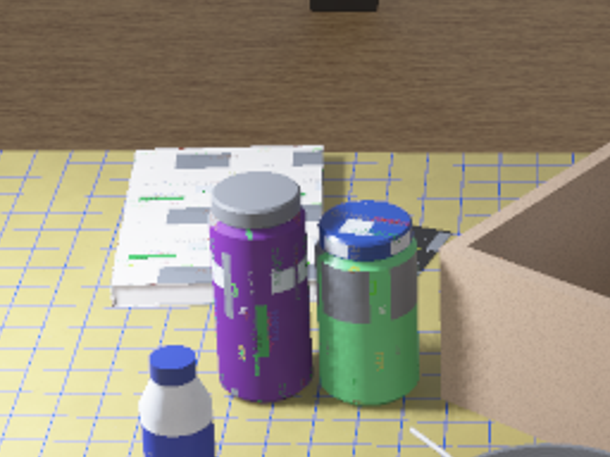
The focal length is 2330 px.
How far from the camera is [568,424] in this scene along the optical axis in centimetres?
155.3

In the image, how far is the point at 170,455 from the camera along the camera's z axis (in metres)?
1.49

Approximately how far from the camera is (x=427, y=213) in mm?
1873

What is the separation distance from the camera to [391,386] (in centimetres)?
161.1

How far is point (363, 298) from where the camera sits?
5.165 feet

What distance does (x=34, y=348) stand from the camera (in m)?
1.71

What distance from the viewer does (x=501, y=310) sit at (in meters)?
1.55

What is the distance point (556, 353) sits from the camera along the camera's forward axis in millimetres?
1535
